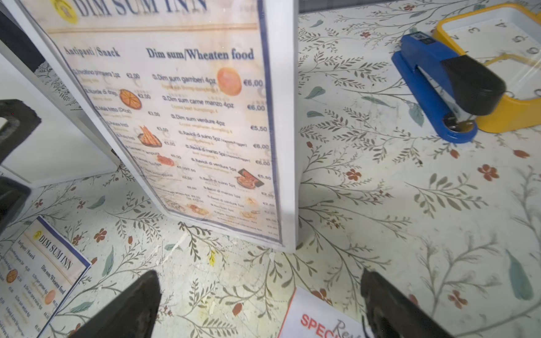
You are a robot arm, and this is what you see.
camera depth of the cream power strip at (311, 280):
can't see any cream power strip
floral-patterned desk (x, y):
(394, 190)
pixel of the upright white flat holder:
(286, 142)
